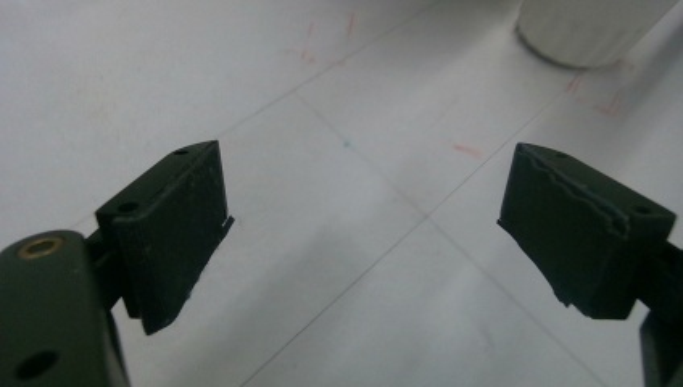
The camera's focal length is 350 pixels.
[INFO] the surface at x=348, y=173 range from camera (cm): 16.0
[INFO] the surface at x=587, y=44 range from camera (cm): 17.7
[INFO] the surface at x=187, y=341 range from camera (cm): 12.4
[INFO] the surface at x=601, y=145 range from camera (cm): 17.1
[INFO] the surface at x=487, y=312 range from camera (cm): 13.4
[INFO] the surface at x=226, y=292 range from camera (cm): 13.3
